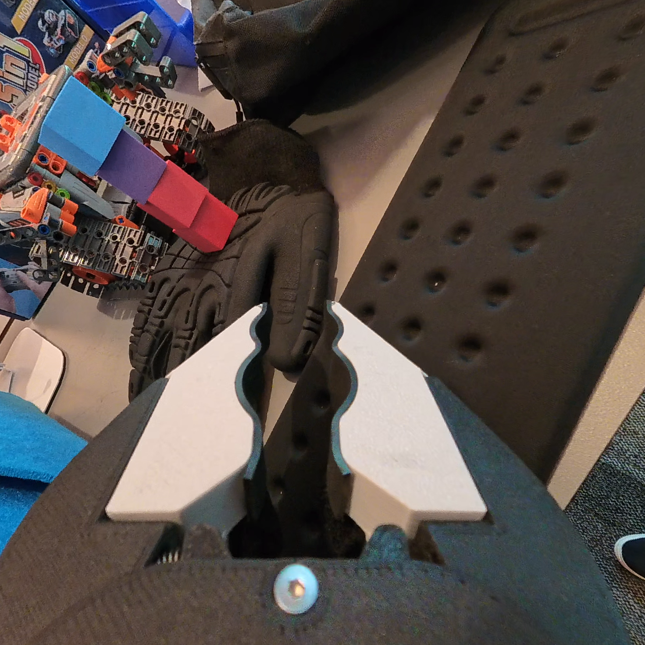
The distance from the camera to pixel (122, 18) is 388 millimetres.
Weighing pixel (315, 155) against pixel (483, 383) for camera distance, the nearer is pixel (483, 383).
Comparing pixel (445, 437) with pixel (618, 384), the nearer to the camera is pixel (445, 437).
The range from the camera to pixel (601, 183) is 126 millimetres.
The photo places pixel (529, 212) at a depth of 135 millimetres.
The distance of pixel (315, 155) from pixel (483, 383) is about 178 millimetres.
